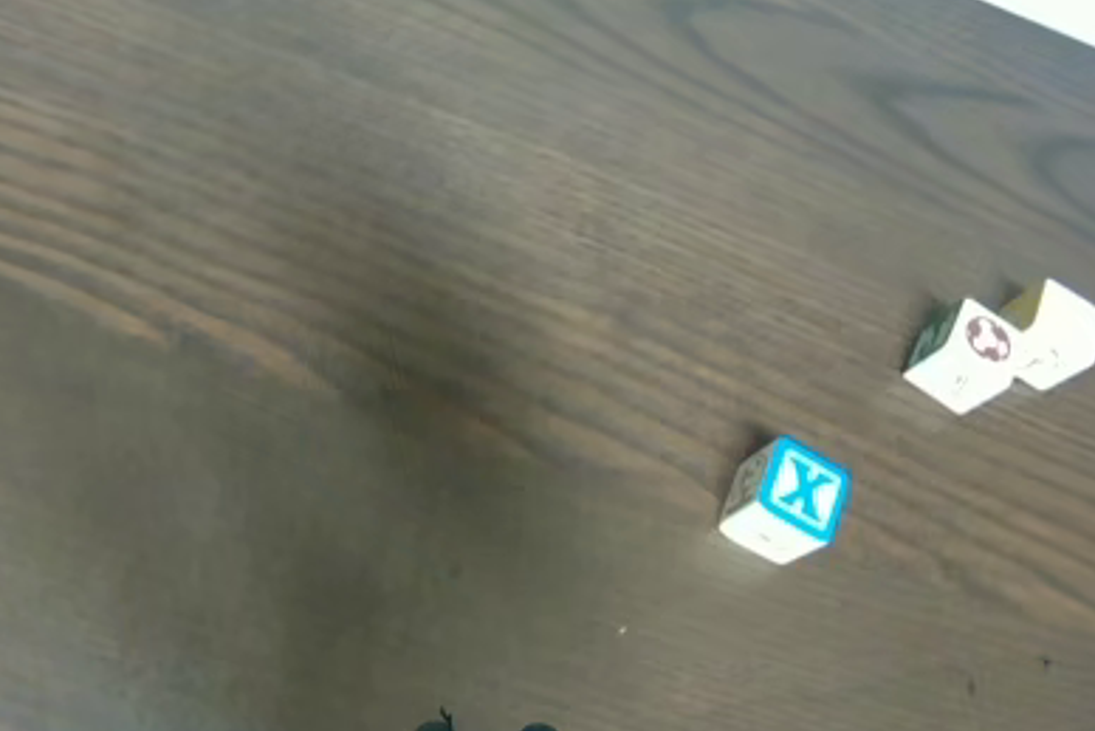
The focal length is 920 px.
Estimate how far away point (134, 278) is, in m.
0.322
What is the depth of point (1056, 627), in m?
0.360
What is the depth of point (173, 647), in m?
0.281
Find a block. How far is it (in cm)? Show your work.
Pixel: (791, 489)
Edge pixels: (760, 556), (812, 452)
Apparent span = √((812 − 760)² + (556 − 452)²) = 116 px
Physical span ≈ 4.2 cm
Distance from the camera = focal length × physical span ÷ apparent span = 920 × 4.2 ÷ 116 = 33.3 cm
